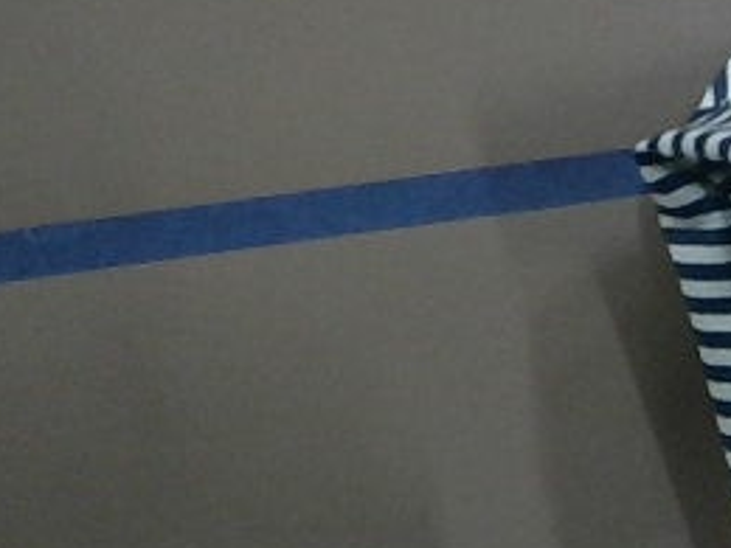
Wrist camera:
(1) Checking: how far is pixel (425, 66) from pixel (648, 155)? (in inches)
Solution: The real-world distance between pixel (425, 66) and pixel (648, 155) is approximately 1.9 inches.
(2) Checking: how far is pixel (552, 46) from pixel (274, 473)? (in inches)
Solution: The real-world distance between pixel (552, 46) and pixel (274, 473) is approximately 4.0 inches.
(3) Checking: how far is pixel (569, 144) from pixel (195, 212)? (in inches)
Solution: The real-world distance between pixel (569, 144) and pixel (195, 212) is approximately 2.9 inches.
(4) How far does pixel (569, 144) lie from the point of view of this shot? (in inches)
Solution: Pixel (569, 144) sits 10.2 inches from the camera.
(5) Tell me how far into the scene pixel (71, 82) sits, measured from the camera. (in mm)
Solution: The estimated depth of pixel (71, 82) from the camera is 265 millimeters.
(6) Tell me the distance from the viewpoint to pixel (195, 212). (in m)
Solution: Seen from the camera, pixel (195, 212) lies at a depth of 0.259 meters.
